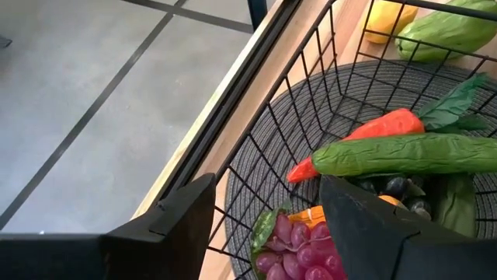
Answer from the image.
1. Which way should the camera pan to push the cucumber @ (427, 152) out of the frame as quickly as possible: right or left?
left
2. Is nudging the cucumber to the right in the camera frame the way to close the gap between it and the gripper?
no
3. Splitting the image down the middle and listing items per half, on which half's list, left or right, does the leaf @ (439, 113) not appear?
left
